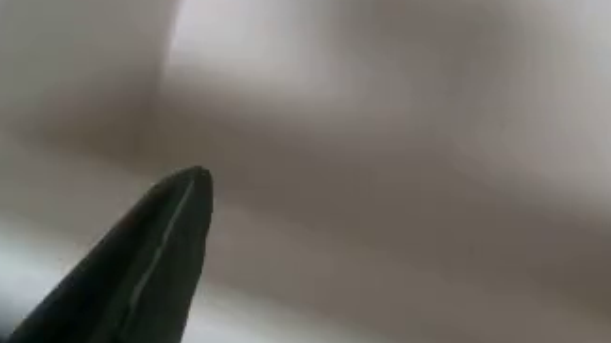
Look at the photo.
1. Pixel column 68, row 6 nearer to the lens than pixel column 517, row 40? True or false?
True
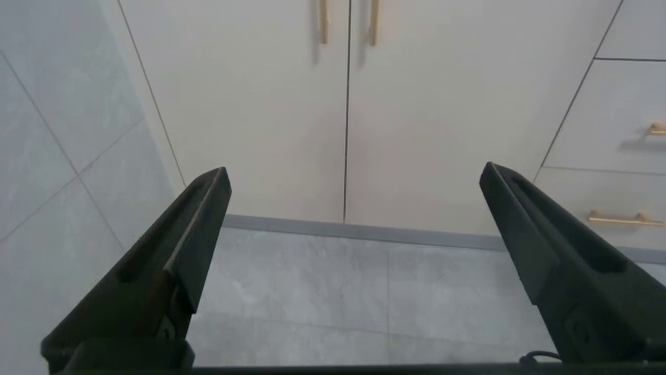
2. Pixel column 453, row 198 nearer to the lens than pixel column 56, row 99? True or false?
False
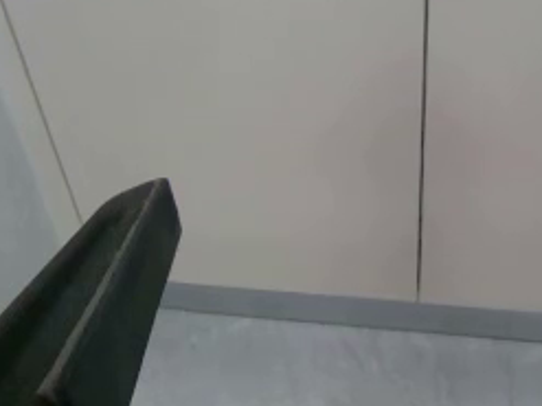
3. Pixel column 62, row 77 nearer to the lens than pixel column 442, row 334? True or false?
True
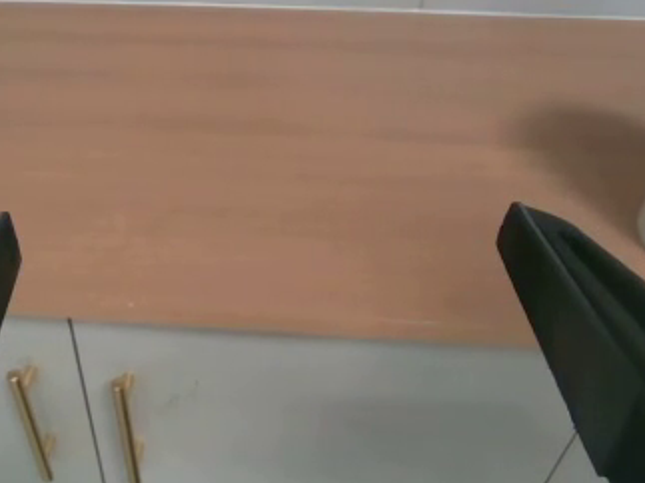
4. Pixel column 536, row 34 nearer to the lens than pixel column 444, row 318? True or false?
False
